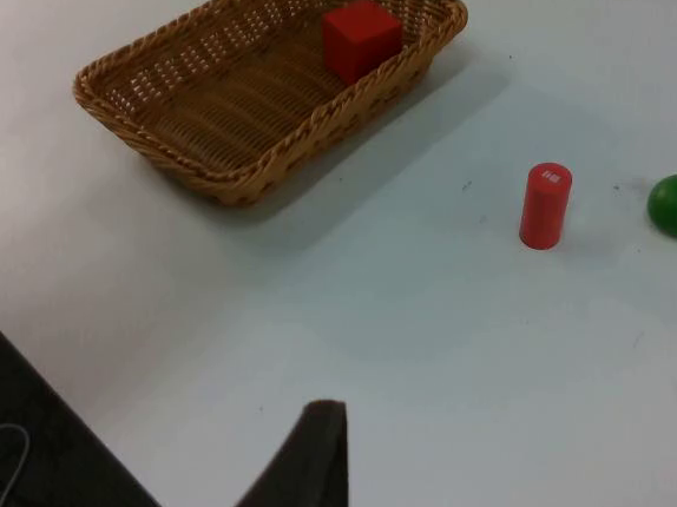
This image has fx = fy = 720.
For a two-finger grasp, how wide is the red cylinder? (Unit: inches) 1.1 in
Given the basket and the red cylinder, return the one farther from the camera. the basket
